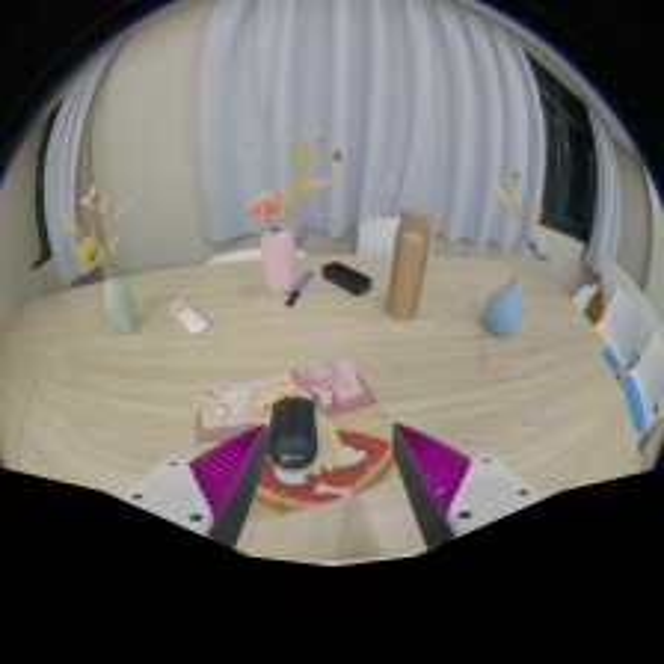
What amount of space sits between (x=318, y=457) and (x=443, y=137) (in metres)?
1.25

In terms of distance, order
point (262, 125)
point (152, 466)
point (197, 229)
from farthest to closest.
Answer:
1. point (197, 229)
2. point (262, 125)
3. point (152, 466)

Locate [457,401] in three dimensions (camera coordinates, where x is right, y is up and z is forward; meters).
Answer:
(0.194, -0.109, 0.358)

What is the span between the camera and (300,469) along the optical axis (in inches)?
10.87

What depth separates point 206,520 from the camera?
0.197 ft

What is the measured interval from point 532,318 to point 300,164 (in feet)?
2.15

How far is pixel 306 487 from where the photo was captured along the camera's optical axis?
259 mm

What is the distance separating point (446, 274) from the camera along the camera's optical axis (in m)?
0.68

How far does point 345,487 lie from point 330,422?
0.09 m

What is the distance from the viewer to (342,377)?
1.284 feet

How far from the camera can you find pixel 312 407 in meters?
0.32

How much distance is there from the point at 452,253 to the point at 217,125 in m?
1.28

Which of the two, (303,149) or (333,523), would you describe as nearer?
(333,523)

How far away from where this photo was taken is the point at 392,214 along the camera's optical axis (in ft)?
3.51

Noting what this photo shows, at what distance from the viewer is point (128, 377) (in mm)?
362

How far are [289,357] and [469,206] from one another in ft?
3.74

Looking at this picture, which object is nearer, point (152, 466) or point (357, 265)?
point (152, 466)

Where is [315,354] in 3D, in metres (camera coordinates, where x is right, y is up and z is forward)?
(-0.028, -0.039, 0.435)

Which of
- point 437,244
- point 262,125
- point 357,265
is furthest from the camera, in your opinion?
point 437,244

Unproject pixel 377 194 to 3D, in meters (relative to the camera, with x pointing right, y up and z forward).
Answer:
(0.191, 0.574, 0.970)

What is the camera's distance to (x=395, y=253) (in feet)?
1.44

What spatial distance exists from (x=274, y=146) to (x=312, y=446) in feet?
3.07

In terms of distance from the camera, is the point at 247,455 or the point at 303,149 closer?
the point at 247,455
